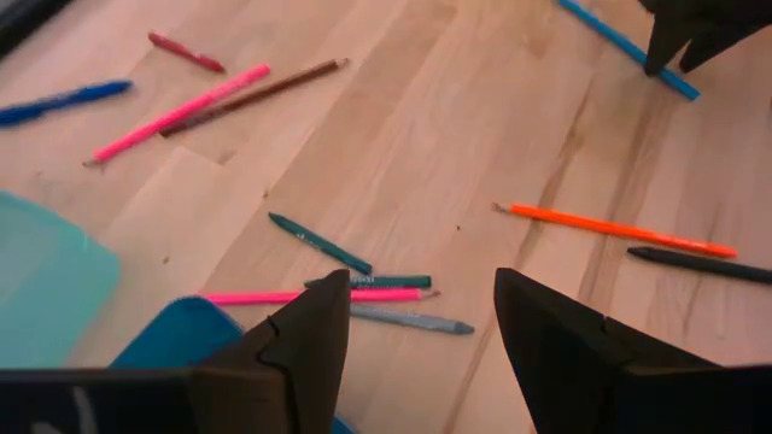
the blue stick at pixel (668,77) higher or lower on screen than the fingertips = higher
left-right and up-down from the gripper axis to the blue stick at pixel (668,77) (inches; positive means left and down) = (-9.1, -2.3)
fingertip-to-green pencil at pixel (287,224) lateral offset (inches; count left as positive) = +3.4
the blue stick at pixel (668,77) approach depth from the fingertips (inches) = 10.3
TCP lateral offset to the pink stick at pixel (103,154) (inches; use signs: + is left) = +9.6
